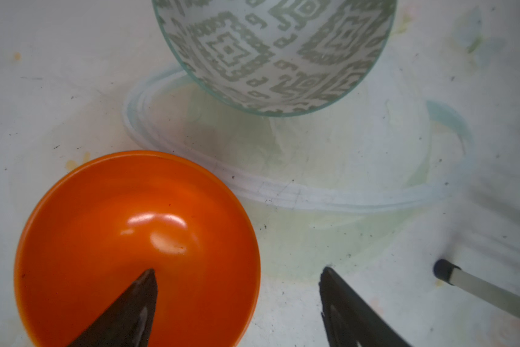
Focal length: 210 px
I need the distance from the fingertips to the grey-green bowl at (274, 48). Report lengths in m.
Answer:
0.139
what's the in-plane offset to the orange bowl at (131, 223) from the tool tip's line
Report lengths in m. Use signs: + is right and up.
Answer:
(-0.065, +0.001)
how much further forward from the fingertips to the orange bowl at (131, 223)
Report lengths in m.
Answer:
0.037
